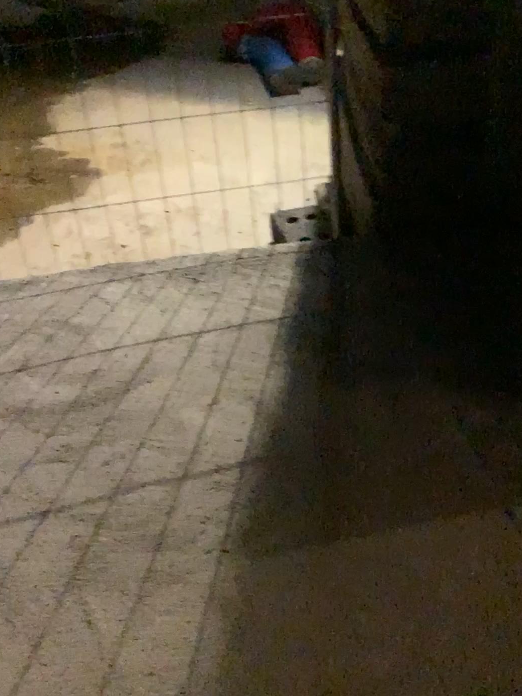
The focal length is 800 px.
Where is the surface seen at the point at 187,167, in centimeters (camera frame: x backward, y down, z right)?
(-438, -99, -40)

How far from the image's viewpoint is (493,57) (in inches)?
104

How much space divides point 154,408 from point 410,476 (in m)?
0.72

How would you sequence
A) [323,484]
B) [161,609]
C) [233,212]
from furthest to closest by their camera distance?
[233,212] → [323,484] → [161,609]

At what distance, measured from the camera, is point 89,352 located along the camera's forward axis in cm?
245

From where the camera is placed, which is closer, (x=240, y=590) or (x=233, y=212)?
(x=240, y=590)

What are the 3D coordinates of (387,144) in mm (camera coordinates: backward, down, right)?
(-2912, -751, 468)

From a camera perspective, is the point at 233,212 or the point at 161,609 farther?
the point at 233,212

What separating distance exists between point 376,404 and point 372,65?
55.8 inches

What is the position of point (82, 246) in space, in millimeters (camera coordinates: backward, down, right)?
(-3732, -470, -826)

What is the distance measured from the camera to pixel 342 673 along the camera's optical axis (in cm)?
147

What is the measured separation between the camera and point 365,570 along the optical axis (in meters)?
1.65

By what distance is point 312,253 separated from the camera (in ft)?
9.24

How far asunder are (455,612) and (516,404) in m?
0.66

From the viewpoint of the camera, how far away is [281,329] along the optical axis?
2438 mm

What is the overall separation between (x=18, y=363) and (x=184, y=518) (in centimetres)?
89

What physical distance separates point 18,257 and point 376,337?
201cm

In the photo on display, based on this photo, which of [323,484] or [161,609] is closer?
[161,609]

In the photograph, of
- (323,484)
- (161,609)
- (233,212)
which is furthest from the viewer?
(233,212)

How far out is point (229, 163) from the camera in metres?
4.39

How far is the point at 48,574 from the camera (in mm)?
1749

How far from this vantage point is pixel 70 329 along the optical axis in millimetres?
2565

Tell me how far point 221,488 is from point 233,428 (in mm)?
212
